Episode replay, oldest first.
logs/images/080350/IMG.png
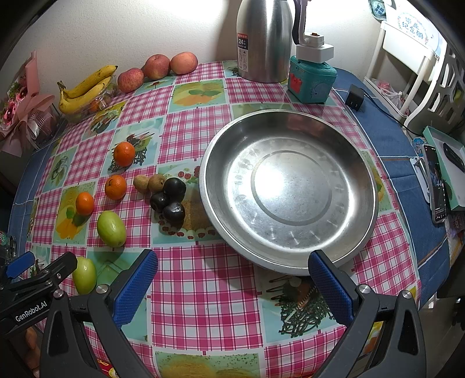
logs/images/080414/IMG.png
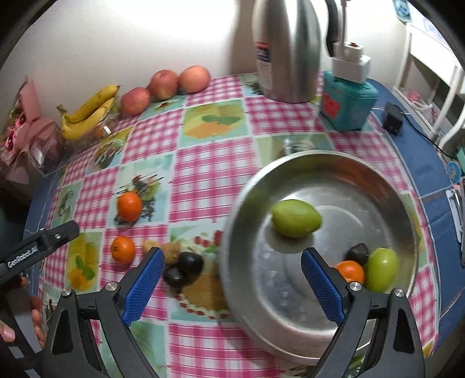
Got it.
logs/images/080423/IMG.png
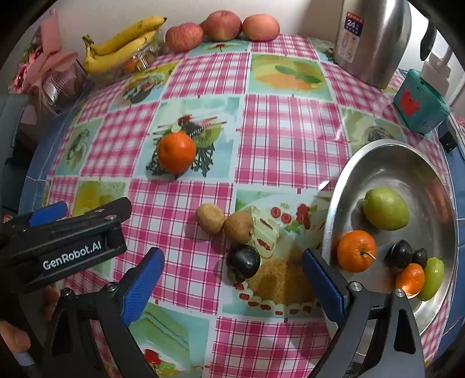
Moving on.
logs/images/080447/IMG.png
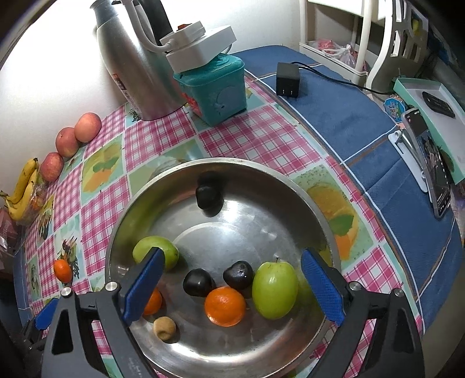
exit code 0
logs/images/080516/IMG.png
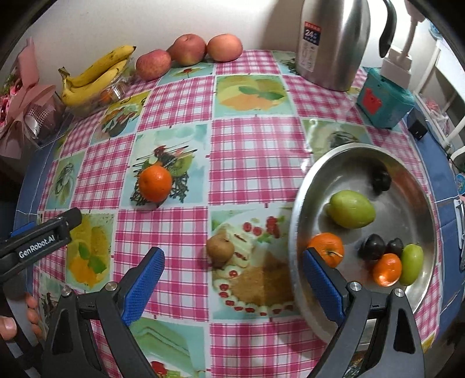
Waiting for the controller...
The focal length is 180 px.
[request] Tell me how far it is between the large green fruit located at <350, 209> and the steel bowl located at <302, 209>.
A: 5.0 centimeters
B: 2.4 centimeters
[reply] A
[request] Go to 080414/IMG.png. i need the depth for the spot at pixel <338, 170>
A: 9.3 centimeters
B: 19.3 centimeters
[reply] B
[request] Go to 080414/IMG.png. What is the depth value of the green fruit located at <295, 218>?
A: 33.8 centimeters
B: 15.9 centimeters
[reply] B
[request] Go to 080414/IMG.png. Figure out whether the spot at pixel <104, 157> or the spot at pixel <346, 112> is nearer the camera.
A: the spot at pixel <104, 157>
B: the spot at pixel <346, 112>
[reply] B
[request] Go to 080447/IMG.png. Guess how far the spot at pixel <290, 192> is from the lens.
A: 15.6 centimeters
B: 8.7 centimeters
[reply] A
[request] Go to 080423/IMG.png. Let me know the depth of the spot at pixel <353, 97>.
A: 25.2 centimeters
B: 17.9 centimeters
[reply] B
